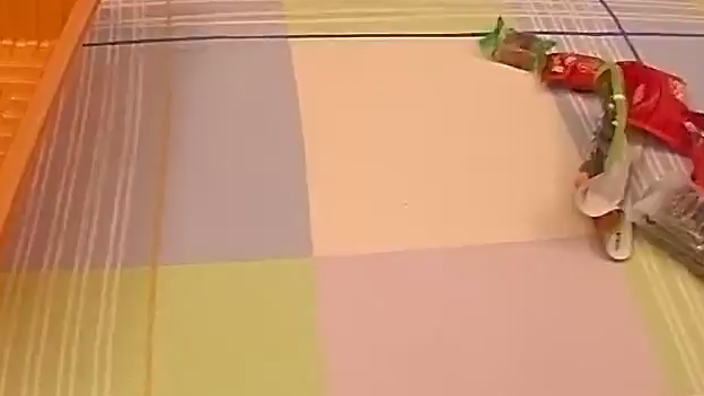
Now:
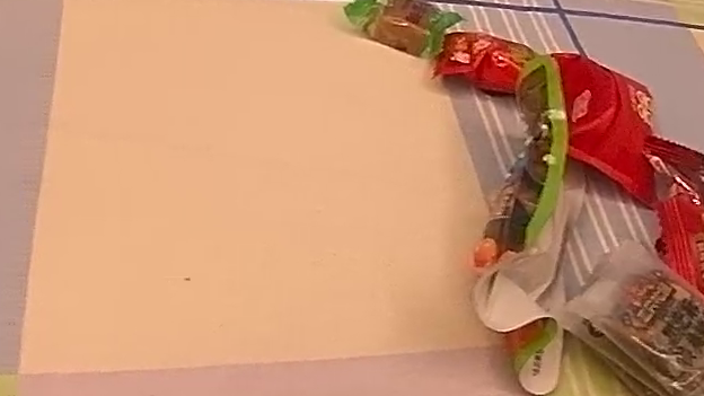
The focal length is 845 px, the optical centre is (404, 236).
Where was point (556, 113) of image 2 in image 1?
[618, 95]
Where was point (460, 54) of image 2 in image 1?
[557, 67]
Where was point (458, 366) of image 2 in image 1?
[570, 245]
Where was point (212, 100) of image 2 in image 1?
[402, 104]
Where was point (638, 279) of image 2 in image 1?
[676, 190]
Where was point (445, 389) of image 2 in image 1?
[562, 258]
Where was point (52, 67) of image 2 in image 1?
[295, 88]
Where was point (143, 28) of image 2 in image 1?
[349, 62]
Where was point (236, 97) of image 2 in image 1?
[417, 102]
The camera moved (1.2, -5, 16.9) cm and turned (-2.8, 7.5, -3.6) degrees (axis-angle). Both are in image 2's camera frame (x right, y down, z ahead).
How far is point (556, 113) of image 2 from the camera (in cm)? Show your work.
In image 1: (618, 95)
Lens distortion: too large to triangulate
Depth by eye ≈ 27.5 cm
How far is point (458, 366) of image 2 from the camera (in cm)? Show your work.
In image 1: (570, 245)
Lens distortion: small
With the camera's turn undone = (570, 245) rotated by (2.8, -7.5, 3.6) degrees = (458, 211)
Disparity in y = 211 - 366 = -155 px
Pixels from centre = 211 - 236 = -25 px
Depth = (focal length * move down - pixels from centre * move ahead) / disparity = (845 * (-5) - (-25) * 16.9) / (-155) = (-4225 - (-422.5)) / (-155) = -3802.5 / (-155) = 24.5 cm
